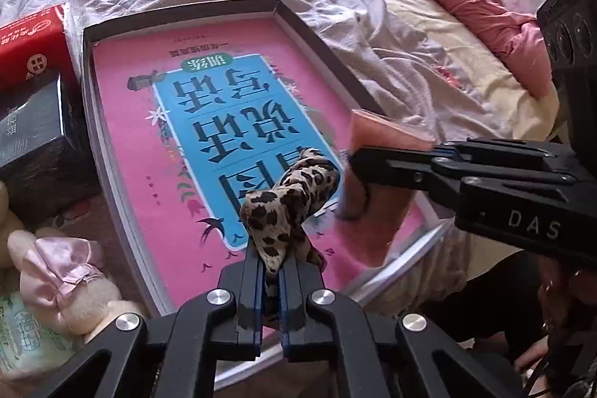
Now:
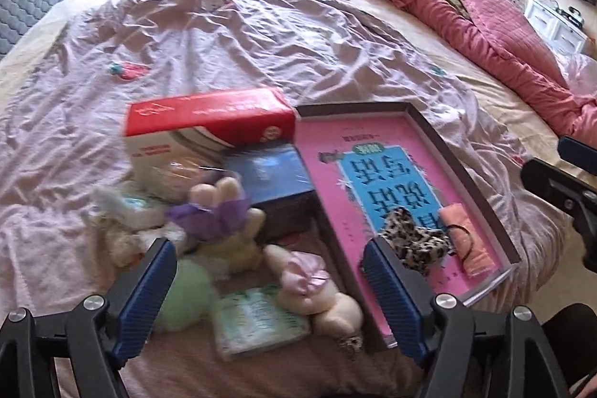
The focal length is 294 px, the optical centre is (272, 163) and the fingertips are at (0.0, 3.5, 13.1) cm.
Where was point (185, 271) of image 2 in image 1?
out of view
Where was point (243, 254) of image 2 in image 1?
[0, 244]
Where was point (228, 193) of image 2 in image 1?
out of view
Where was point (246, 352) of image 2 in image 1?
[22, 379]
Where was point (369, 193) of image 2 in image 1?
[195, 126]
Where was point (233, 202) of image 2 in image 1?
out of view
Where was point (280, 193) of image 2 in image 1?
[21, 152]
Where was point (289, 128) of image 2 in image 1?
[58, 52]
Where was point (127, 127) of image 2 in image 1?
out of view
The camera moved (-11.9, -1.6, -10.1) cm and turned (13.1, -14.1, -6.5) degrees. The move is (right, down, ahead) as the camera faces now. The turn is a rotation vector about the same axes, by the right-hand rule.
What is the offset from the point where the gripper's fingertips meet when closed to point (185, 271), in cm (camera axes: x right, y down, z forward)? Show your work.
Match in image 1: out of view, so can't triangulate
Depth: about 21.4 cm
Right of the camera: about -6.9 cm
Down from the camera: about 8.5 cm
From the fingertips = (right, down, depth) - fingertips = (-6.9, 8.5, 21.4) - (0.0, 3.5, 13.1) = (-6.9, 5.0, 8.3) cm
Is that point where the fingertips would close? no
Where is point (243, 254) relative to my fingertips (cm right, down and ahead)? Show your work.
Match in image 1: (0, 244)
Lens distortion: too large to triangulate
Depth: about 24.8 cm
Right of the camera: about -2.5 cm
Down from the camera: about 8.0 cm
From the fingertips = (right, down, depth) - fingertips = (-2.5, 8.0, 24.8) - (0.0, 3.5, 13.1) = (-2.5, 4.5, 11.7) cm
Is that point where the fingertips would close? no
